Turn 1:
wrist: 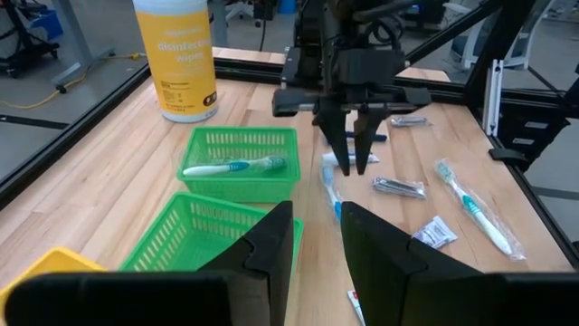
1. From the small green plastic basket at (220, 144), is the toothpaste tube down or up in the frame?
down
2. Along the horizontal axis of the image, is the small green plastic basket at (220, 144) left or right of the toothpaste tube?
left
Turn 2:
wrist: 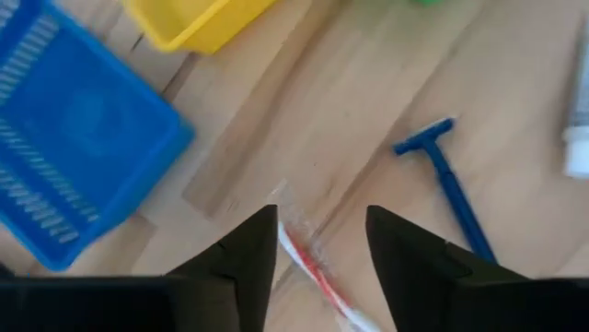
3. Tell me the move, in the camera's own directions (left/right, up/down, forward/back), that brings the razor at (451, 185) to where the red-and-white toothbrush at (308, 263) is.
left by 8.9 centimetres, then down by 5.5 centimetres, then forward by 1.9 centimetres
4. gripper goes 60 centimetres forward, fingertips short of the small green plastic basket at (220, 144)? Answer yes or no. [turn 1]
no
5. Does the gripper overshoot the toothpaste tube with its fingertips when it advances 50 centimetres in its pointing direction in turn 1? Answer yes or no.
yes
